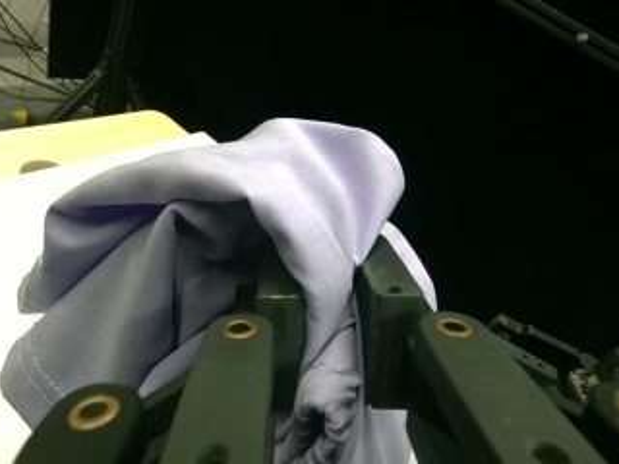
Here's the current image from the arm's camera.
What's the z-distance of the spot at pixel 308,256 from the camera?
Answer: I'd say 3.4 in.
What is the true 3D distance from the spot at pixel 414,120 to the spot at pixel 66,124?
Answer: About 30.8 in.
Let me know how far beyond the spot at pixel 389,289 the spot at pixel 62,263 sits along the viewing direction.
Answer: Approximately 1.6 in.
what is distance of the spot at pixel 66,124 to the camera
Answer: I'd say 21.1 in.
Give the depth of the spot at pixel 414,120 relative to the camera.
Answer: I'd say 41.1 in.
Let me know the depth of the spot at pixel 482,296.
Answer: Maybe 44.7 in.
